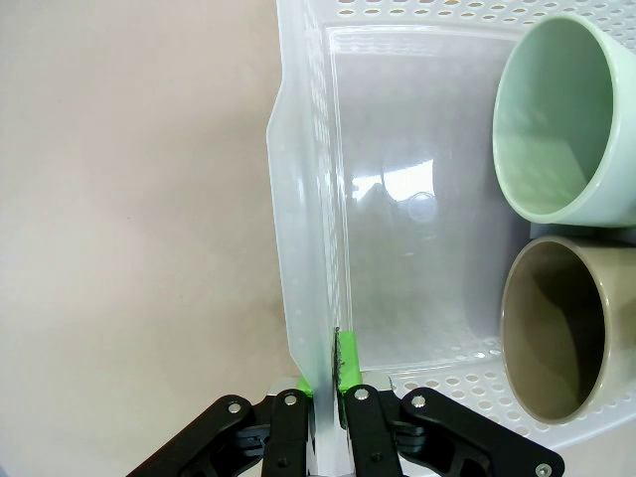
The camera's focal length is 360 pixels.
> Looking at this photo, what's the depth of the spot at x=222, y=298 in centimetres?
19 cm
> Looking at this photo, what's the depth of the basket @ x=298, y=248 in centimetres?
10 cm
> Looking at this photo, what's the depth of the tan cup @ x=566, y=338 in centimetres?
15 cm
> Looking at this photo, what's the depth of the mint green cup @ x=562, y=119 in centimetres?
14 cm
